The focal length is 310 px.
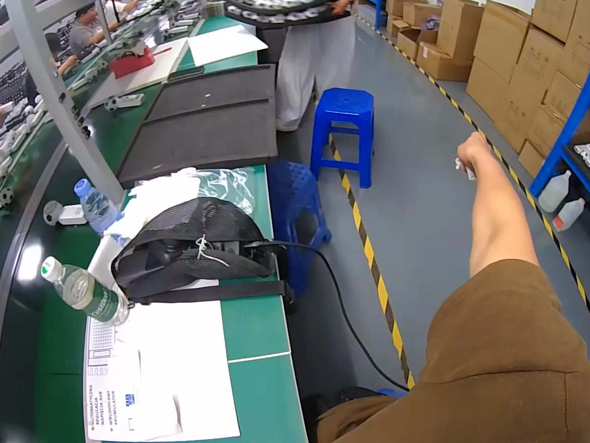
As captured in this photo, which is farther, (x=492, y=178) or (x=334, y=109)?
(x=334, y=109)

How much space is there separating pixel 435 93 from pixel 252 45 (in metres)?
2.015

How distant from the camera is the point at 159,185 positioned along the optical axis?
649mm

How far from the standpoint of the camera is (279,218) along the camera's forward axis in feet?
3.404

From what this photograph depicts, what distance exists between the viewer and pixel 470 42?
2133mm

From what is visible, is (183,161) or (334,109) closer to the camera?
(183,161)

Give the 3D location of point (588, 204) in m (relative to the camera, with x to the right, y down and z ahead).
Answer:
(1.911, -0.172, 1.337)

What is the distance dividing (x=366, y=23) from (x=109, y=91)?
4.315m

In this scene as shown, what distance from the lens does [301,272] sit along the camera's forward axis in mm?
1236

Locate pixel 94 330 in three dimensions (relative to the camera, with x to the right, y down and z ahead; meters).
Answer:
(-0.379, 0.187, 0.458)

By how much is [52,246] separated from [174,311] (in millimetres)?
533

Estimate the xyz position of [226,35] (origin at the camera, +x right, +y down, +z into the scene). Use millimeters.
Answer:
(-375, -958, 1357)

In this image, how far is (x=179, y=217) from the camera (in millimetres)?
481

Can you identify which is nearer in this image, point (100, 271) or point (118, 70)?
point (100, 271)

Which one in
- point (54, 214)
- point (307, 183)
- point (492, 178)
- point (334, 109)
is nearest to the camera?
point (492, 178)

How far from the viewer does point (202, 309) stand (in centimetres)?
47.3

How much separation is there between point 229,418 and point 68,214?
618 mm

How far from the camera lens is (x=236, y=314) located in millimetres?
461

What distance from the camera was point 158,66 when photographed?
3.980 feet

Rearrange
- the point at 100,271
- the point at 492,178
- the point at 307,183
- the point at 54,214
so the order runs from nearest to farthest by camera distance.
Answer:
the point at 492,178
the point at 100,271
the point at 54,214
the point at 307,183

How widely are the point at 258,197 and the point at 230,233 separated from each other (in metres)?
0.163

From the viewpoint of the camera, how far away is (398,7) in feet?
10.364

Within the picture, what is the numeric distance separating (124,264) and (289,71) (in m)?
1.619
